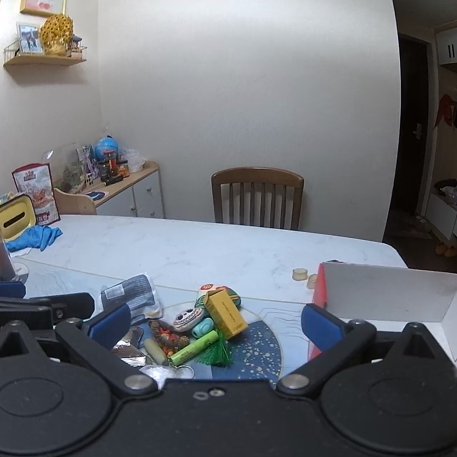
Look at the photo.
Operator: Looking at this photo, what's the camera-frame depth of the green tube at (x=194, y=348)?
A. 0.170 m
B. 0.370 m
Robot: B
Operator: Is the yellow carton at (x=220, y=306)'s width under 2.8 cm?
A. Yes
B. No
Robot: B
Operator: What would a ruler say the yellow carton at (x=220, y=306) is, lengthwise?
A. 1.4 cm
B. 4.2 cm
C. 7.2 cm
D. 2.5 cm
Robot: C
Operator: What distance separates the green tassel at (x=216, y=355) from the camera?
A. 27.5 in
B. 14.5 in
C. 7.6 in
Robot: B
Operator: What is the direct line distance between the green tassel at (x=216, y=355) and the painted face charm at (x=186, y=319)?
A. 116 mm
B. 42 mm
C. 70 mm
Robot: C
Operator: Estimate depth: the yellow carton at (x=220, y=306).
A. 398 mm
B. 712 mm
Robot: A
